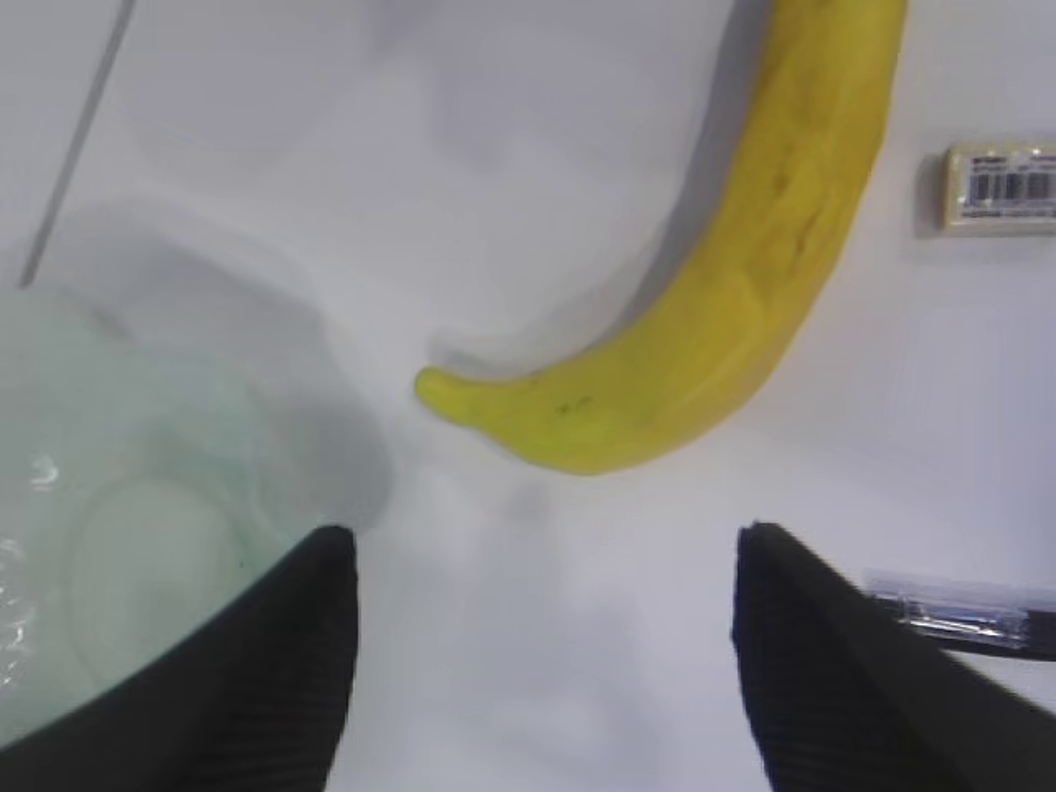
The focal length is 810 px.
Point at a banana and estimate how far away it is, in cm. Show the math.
Position in the image: (639, 395)
Opposite edges: (519, 454), (897, 57)
Size in pixels = √((897 - 519)² + (454 - 57)²) = 548 px
Actual size ≈ 14.1 cm
Depth = focal length · actual size / size in pixels = 810 · 14.1 / 548 = 20.8 cm
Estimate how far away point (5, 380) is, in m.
0.28
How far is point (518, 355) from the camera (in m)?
0.26
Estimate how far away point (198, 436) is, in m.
0.30
